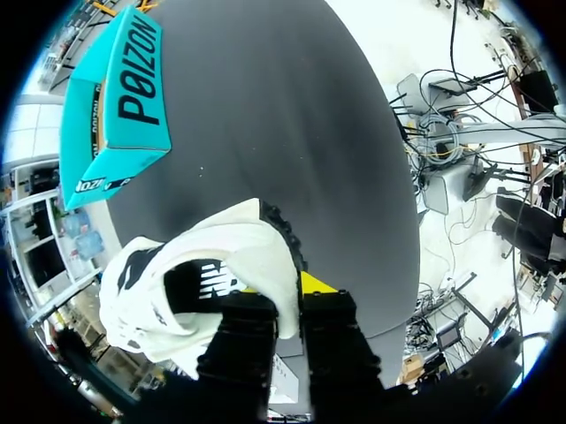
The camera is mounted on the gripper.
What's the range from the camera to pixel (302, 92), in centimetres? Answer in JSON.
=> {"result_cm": 26.4}
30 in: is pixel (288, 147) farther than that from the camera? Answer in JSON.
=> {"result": false}
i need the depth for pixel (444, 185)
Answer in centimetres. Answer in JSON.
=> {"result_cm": 69.2}
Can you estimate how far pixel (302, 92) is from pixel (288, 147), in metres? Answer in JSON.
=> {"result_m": 0.100}
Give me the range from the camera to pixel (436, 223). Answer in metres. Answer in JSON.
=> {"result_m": 1.052}
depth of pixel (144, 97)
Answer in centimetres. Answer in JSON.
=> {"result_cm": 21.3}
